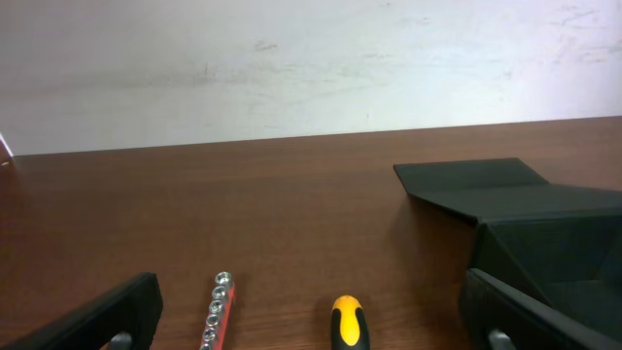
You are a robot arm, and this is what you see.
forward reach from the jaw tips to the handle located at (348, 325) - 9cm
the handle located at (348, 325) in-plane gripper correction - 3cm right / 13cm down
